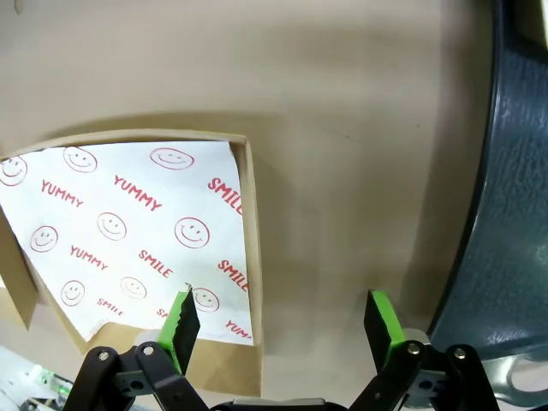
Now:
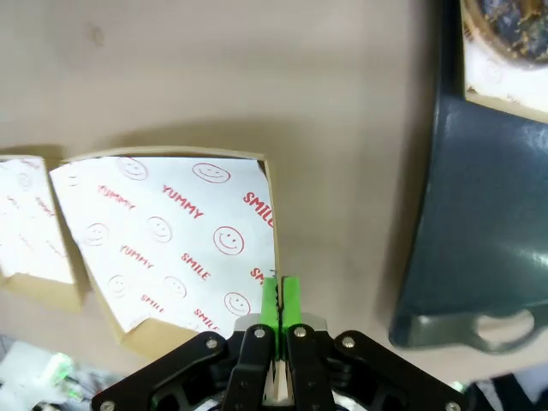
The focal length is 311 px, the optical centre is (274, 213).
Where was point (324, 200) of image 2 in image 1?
[309, 211]
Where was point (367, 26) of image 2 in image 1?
out of view
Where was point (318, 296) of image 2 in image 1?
[305, 338]
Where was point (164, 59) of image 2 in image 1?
[79, 14]
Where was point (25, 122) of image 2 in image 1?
out of view
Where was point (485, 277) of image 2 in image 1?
[530, 317]
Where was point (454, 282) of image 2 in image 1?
[492, 324]
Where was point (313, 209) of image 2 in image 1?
[293, 224]
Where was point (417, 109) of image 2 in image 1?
[460, 68]
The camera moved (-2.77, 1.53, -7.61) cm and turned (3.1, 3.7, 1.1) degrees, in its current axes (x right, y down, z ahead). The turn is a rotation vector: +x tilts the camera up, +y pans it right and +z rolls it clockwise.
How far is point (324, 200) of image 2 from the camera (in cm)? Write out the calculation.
Same point in image 1: (309, 211)
Lens distortion: small
Corrected for the turn = (309, 211) rotated by (-3.1, -3.7, -1.1) degrees = (289, 227)
Parallax in x = 289 - 324 = -35 px
Pixels from centre = 289 - 274 = 15 px
Depth = (focal length * move right - pixels from centre * move ahead) / parallax = (311 * (-2.77) - 15 * (-7.61)) / (-35) = (-861.47 - (-114.15)) / (-35) = -747.32 / (-35) = 21.4 cm
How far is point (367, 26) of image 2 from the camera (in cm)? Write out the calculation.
Same point in image 1: out of view, so can't triangulate
Depth by eye ≈ 16.4 cm
